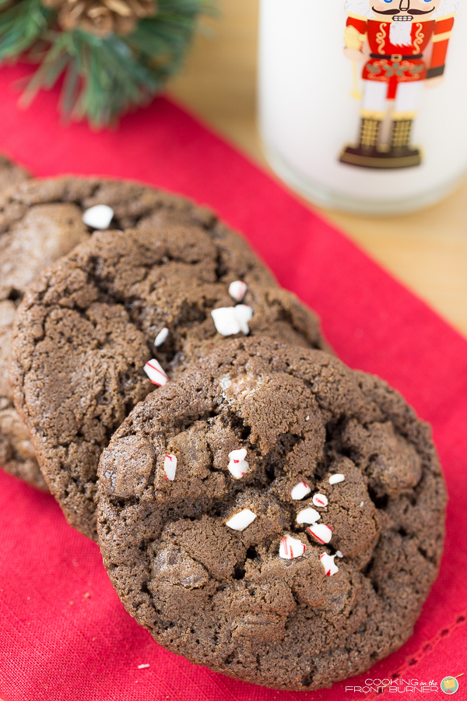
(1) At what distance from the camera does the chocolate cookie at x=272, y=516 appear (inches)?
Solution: Maybe 9.3 in.
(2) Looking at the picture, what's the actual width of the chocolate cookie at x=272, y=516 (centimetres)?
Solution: 8.1 cm or so.
